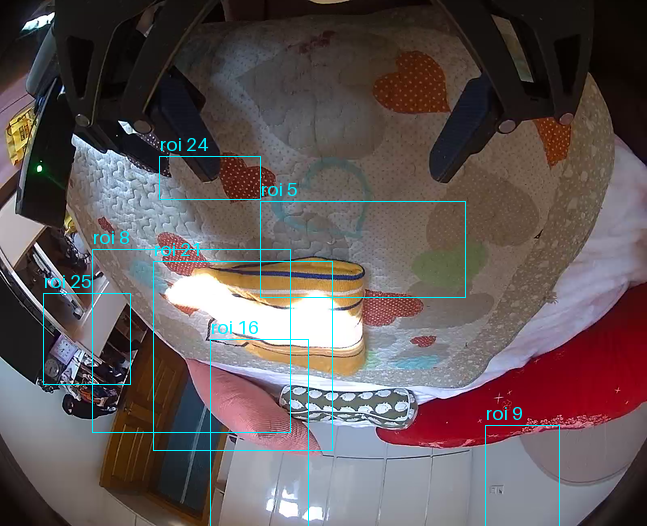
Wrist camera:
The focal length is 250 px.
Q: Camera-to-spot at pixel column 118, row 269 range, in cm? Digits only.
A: 36.5
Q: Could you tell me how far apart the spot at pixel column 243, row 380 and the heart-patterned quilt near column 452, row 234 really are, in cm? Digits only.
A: 73.2
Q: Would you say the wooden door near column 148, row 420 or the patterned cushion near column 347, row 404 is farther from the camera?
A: wooden door
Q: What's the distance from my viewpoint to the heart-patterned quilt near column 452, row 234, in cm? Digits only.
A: 23.2
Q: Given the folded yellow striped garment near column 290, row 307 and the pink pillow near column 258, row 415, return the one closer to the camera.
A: folded yellow striped garment
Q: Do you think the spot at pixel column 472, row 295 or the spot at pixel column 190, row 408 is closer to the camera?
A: spot at pixel column 472, row 295
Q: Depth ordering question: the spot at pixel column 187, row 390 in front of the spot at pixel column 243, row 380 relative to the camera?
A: No
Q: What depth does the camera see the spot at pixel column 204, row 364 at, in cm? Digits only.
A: 68.8
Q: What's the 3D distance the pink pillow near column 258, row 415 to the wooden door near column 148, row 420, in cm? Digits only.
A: 267.2
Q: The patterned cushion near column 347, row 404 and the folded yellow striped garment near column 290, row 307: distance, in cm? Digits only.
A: 50.4
